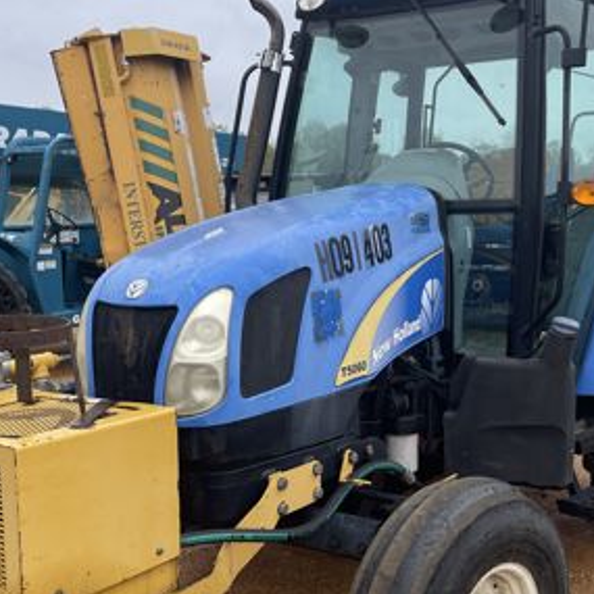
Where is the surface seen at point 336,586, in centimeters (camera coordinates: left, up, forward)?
(-16, -117, 370)

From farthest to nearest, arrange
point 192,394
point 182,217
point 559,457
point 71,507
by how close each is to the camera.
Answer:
point 182,217, point 559,457, point 192,394, point 71,507

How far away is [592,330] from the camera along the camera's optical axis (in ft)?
11.5

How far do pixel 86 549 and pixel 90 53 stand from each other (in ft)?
16.8

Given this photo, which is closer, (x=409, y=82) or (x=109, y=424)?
(x=109, y=424)

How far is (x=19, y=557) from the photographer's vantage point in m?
2.01

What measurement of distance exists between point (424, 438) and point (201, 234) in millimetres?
1092

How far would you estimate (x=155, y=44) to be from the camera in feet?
21.6

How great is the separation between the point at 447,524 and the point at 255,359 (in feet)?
2.23

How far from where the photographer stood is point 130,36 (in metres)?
6.53

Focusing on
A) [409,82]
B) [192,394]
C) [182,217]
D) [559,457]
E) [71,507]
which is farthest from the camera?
[182,217]

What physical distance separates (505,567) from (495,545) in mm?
147

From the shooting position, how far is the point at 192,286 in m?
2.55

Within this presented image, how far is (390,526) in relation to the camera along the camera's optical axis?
7.90 feet

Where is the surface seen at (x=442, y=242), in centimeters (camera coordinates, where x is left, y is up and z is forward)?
(-52, 19, 331)

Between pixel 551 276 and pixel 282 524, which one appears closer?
pixel 282 524

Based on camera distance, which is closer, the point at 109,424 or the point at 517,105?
the point at 109,424

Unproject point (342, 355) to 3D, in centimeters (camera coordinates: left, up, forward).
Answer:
(-14, -18, 283)

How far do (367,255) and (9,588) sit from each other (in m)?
1.46

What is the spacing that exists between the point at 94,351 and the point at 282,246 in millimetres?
617

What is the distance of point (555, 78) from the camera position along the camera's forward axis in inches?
134

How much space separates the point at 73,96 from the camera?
681 centimetres

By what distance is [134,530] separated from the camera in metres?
2.23
